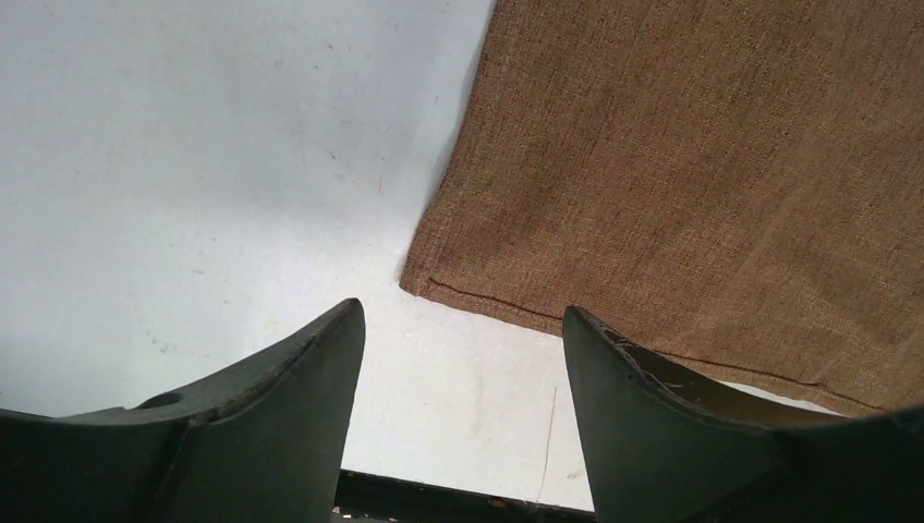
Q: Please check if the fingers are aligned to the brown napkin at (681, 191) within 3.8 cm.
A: Nope
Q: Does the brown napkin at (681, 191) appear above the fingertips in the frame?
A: Yep
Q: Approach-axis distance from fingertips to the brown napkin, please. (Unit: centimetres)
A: 7 cm
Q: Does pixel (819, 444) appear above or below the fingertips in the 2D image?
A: Below
